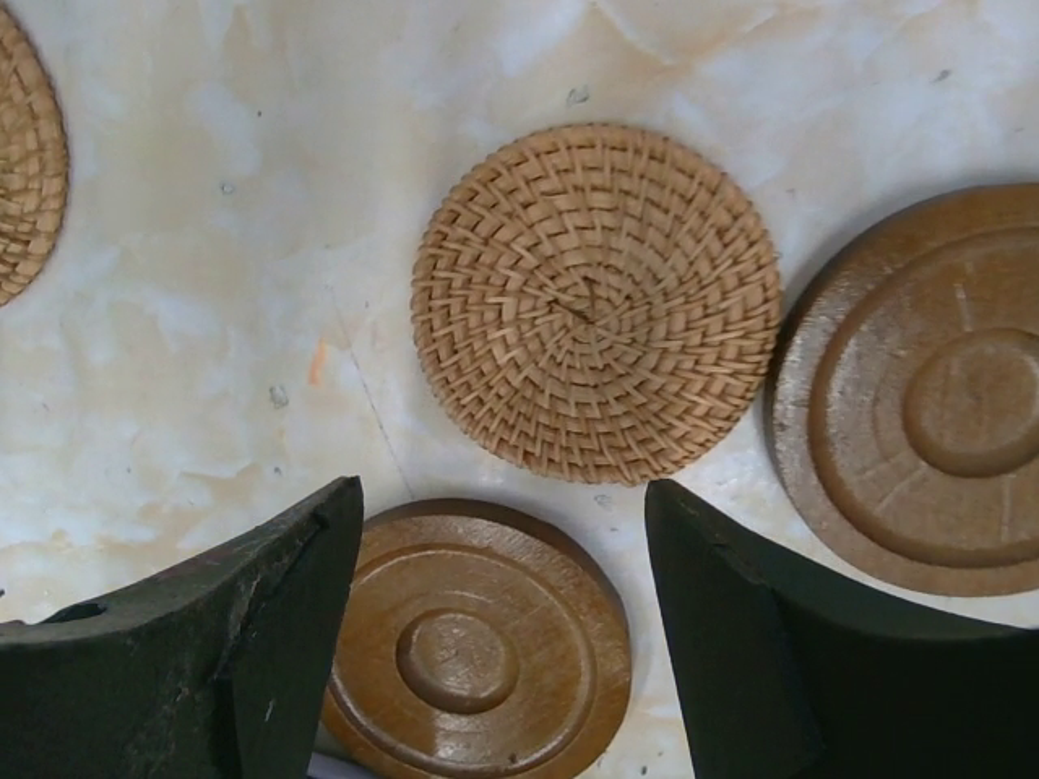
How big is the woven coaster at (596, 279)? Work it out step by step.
True span ≈ 9.8 cm
Edge pixels: (413, 304), (780, 304)
Apparent span = 780 − 413 = 367 px
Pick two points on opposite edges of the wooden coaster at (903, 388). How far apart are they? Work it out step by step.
True span ≈ 10.1 cm
Edge pixels: (902, 213), (902, 585)
Apparent span = 585 − 213 = 372 px
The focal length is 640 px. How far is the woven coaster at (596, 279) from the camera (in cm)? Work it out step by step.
Distance from the camera = focal length × true span ÷ apparent span = 640 × 9.8 ÷ 367 = 17.1 cm
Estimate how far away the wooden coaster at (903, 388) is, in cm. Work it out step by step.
Distance from the camera = focal length × true span ÷ apparent span = 640 × 10.1 ÷ 372 = 17.4 cm
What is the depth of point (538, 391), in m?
0.18
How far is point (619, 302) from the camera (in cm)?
16.9
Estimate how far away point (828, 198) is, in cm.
16.0
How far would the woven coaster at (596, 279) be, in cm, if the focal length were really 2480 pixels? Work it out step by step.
Distance from the camera = focal length × true span ÷ apparent span = 2480 × 9.8 ÷ 367 = 66.2 cm
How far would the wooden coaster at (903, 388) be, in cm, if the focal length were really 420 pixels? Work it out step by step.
Distance from the camera = focal length × true span ÷ apparent span = 420 × 10.1 ÷ 372 = 11.4 cm
